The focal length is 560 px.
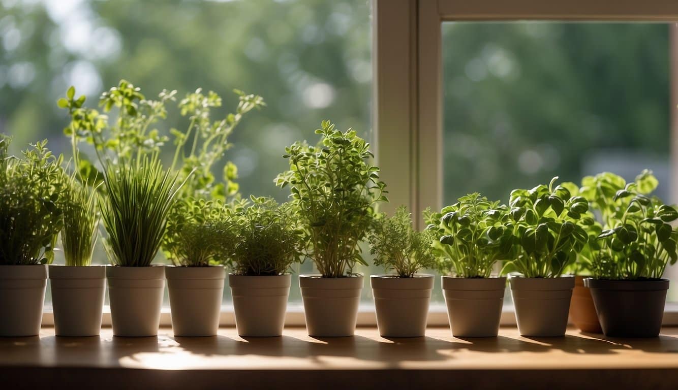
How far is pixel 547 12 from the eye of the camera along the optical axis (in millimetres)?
1485

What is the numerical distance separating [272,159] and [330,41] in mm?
374

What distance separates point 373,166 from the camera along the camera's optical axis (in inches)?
53.3

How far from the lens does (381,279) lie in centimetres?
121

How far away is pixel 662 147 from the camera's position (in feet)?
5.28

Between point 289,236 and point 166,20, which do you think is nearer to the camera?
point 289,236

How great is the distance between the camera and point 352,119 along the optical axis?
1547 mm

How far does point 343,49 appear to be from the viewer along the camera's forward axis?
5.16ft

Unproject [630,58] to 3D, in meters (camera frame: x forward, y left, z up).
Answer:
(1.60, -0.83, 0.39)

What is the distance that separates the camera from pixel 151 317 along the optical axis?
1213mm

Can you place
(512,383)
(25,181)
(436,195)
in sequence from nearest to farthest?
(512,383), (25,181), (436,195)

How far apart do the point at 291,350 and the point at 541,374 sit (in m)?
0.44

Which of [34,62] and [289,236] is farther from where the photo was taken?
[34,62]

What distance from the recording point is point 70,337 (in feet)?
3.91

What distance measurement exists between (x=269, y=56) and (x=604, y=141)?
40.1 inches

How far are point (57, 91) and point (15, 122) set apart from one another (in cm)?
14

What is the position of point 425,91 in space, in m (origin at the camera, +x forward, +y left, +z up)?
(1.49, -0.23, 0.27)

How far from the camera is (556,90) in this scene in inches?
64.9

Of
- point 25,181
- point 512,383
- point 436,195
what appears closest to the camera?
point 512,383

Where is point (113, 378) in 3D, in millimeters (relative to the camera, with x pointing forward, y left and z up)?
(877, 353, -287)

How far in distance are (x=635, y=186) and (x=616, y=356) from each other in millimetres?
536

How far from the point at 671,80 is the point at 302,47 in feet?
3.52

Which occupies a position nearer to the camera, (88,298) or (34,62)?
(88,298)
